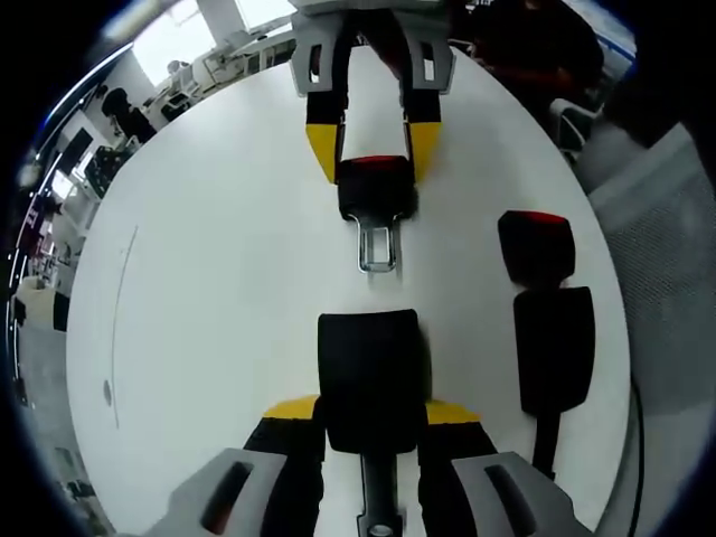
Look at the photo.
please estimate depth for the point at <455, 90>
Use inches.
8.5 in

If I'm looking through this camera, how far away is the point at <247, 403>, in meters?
0.132 m

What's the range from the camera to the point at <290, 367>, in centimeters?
13.8 cm

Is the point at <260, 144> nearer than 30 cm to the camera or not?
yes

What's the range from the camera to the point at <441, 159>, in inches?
6.9 in

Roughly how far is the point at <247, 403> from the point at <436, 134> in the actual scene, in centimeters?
21.7 cm

